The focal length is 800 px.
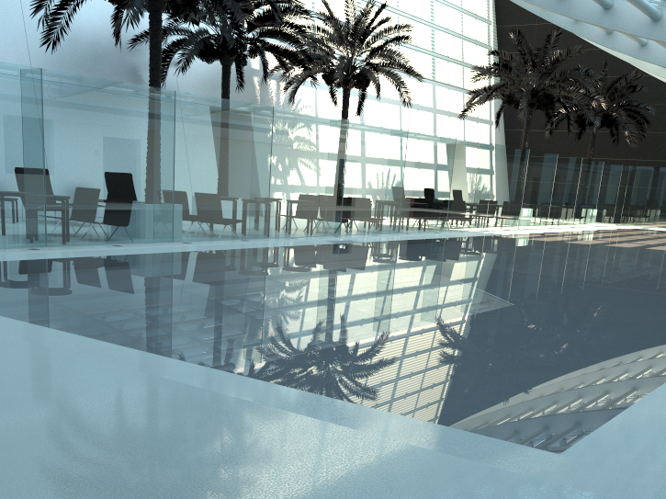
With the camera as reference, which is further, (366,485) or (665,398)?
(665,398)

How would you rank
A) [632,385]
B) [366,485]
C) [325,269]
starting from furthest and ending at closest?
[325,269] → [632,385] → [366,485]

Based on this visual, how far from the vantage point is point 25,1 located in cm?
2039

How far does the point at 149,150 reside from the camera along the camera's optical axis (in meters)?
14.6

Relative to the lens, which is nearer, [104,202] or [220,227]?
[104,202]

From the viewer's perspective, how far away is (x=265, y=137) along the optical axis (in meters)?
17.2

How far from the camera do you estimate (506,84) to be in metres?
30.7

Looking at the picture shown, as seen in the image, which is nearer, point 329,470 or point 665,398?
point 329,470

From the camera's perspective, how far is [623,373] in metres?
6.50

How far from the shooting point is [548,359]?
22.4 ft

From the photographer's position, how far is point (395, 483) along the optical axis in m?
3.53

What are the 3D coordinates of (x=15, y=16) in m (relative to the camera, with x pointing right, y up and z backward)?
(-7.53, 5.42, -20.07)

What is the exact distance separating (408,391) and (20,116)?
9165mm

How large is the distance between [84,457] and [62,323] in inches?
143

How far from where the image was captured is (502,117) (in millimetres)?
44220

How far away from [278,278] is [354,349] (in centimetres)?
455

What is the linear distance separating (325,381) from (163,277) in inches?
216

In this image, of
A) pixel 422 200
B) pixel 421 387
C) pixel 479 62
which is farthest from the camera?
pixel 479 62

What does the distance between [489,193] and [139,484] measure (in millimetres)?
24418

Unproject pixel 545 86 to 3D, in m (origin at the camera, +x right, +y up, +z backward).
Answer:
(7.46, 5.56, -30.75)

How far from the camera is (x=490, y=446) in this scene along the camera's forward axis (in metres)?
4.31

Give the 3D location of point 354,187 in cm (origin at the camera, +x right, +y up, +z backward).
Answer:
(50, 146, -2022)

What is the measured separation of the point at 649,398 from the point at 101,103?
10.5 m
